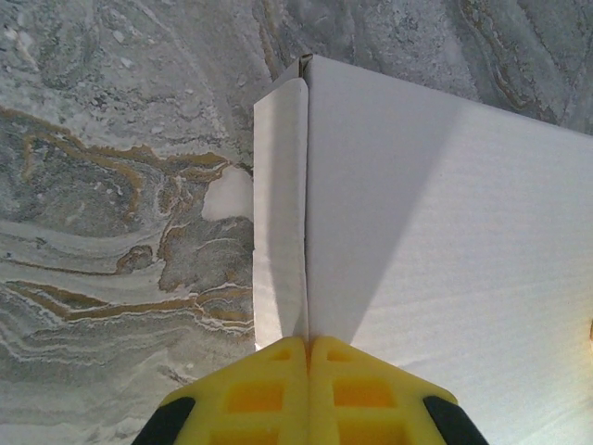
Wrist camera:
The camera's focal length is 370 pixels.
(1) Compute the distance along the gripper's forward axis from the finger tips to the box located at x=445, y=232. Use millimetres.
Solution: about 47 mm
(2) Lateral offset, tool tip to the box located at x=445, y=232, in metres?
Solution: right: 0.049 m
